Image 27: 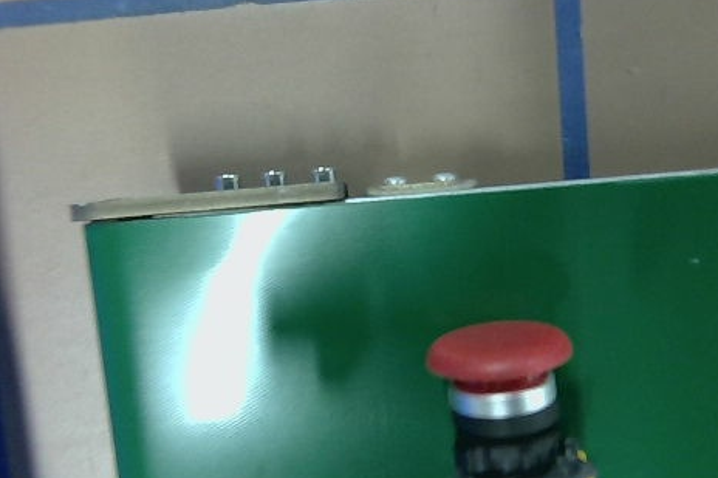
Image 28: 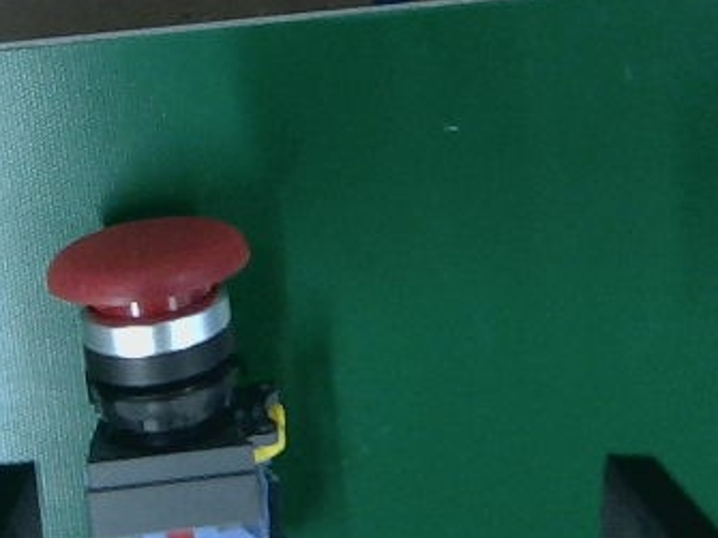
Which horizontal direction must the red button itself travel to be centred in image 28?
right
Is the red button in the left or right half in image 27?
right
